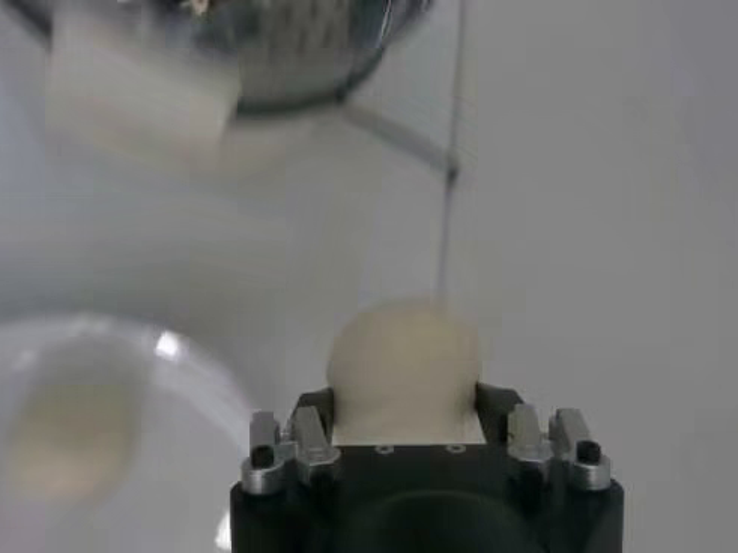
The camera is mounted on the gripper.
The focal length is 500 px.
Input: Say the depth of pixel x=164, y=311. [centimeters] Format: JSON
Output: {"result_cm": 41.4}
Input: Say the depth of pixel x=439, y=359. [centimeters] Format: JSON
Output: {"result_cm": 23.4}
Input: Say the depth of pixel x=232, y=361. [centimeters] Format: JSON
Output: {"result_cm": 43.4}
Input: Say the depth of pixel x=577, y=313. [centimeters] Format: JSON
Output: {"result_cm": 63.9}
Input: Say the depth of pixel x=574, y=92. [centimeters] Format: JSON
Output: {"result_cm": 69.7}
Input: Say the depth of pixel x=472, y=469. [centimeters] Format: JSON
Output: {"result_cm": 15.0}
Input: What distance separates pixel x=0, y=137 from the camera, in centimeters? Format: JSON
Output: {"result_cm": 38.0}
